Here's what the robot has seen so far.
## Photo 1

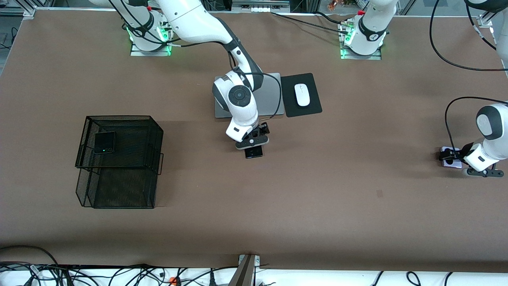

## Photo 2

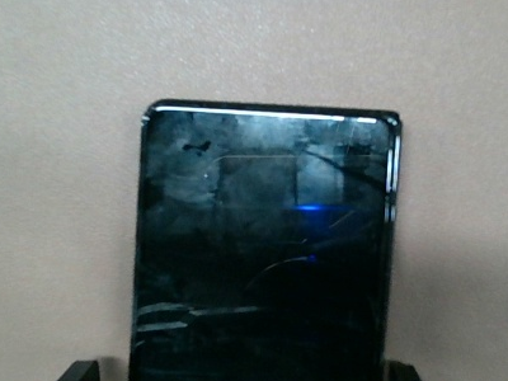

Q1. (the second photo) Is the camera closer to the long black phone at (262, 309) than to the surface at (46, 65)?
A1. yes

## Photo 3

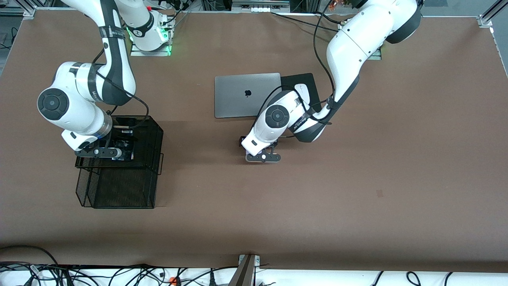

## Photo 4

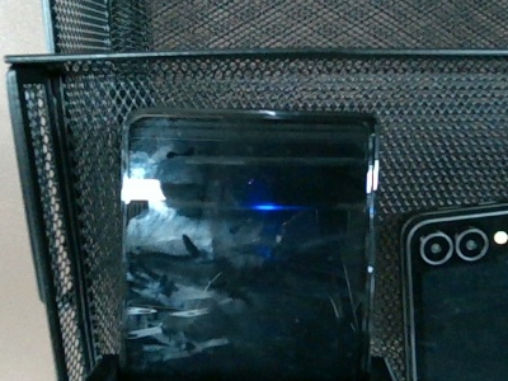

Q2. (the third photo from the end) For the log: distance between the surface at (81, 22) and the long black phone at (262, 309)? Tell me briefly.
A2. Roughly 10.0 centimetres.

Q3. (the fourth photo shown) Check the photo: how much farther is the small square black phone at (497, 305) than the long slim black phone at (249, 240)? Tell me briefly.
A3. Close to 3.9 centimetres.

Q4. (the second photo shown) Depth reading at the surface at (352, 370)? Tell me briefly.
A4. Maybe 12.9 centimetres.

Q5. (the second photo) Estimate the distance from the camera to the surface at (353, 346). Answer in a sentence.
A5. That's 12.9 centimetres.

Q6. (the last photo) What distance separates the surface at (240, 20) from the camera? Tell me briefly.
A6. Somewhere near 29.1 centimetres.

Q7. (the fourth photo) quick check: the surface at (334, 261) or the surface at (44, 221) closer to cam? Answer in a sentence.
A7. The surface at (334, 261) is closest.

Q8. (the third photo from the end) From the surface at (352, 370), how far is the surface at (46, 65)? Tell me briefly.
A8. approx 12.6 centimetres

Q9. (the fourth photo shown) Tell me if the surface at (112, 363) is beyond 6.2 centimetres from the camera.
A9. yes

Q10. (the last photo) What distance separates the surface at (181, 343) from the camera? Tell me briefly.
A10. Roughly 14.2 centimetres from the viewpoint.

